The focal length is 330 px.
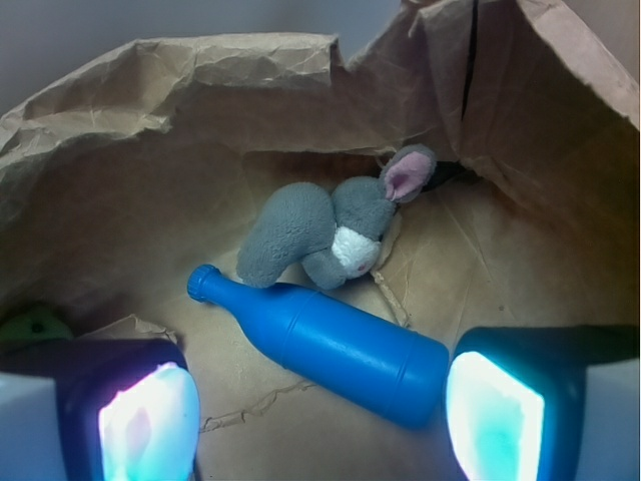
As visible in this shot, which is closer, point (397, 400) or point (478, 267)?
point (397, 400)

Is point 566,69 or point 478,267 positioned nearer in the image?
point 566,69

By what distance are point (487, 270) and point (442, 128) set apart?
3.20 inches

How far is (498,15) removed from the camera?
0.201ft

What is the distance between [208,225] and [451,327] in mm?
123

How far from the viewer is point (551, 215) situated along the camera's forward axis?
0.12 m

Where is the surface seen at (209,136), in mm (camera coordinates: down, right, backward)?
(-43, -38, -129)

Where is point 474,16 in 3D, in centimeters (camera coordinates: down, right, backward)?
(-4.6, 3.4, -6.2)

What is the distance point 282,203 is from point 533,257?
0.11 m

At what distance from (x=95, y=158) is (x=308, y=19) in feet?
0.29

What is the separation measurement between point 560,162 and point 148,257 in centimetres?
16.8

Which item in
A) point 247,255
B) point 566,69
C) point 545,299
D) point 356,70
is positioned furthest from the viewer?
point 545,299

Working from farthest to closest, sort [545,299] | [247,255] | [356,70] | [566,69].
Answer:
[545,299]
[247,255]
[356,70]
[566,69]

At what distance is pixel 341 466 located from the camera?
0.13 meters

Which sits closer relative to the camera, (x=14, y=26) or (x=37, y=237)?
(x=14, y=26)

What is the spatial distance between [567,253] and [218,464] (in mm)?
169

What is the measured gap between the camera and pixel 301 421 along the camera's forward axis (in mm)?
137

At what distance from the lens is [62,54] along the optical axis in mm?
102

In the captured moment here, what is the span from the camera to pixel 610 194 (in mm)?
79

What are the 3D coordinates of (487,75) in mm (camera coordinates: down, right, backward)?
(-42, 45, -78)

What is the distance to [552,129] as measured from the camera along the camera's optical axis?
3.16 inches

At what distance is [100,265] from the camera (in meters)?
0.15

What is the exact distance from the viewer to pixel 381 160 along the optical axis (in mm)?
138
